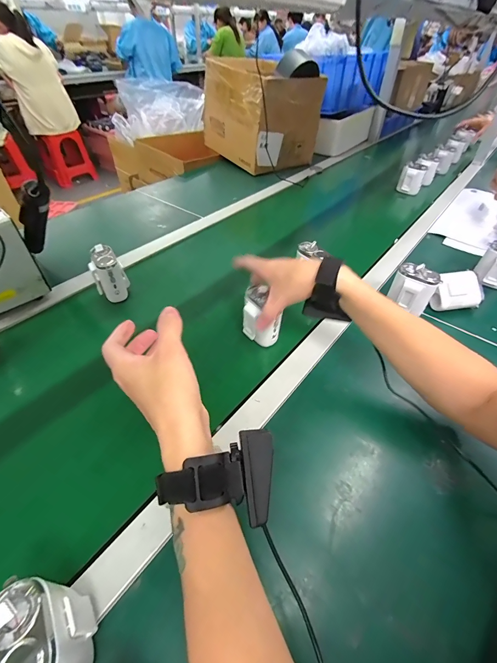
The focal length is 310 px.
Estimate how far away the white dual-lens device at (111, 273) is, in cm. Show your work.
Endpoints: (95, 245), (121, 302)
Actual span ≈ 11.5 cm
Span in the image = √((121 − 95)² + (302 − 245)²) = 63 px
Distance from the camera = focal length × actual span / span in the image = 310 × 11.5 / 63 = 56.6 cm
